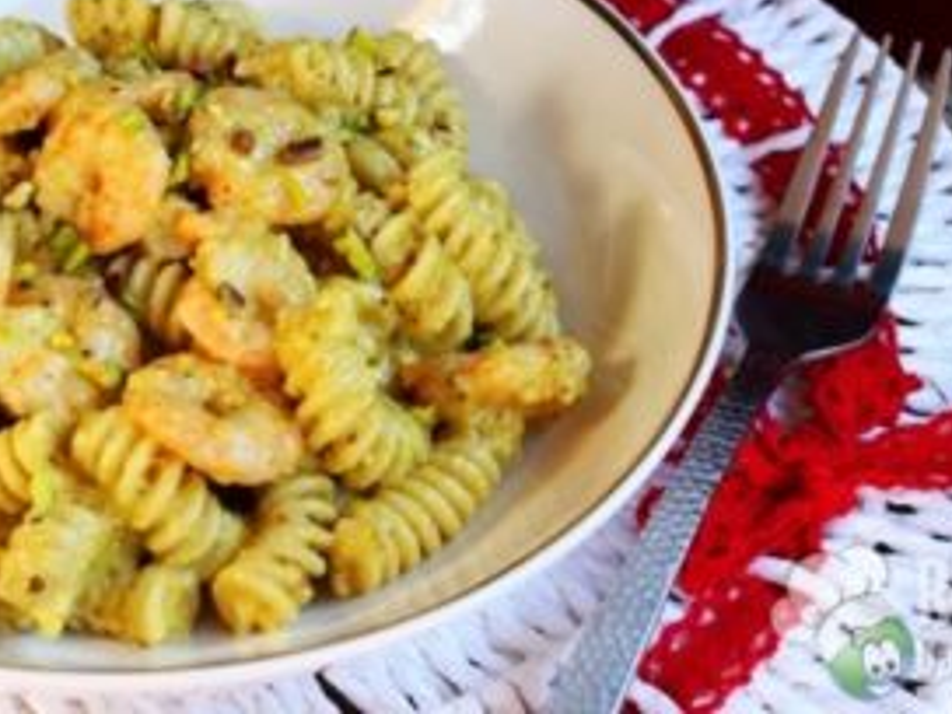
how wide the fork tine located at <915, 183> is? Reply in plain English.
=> Something like 0.4 centimeters.
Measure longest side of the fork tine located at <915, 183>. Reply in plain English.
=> Approximately 4.9 centimeters.
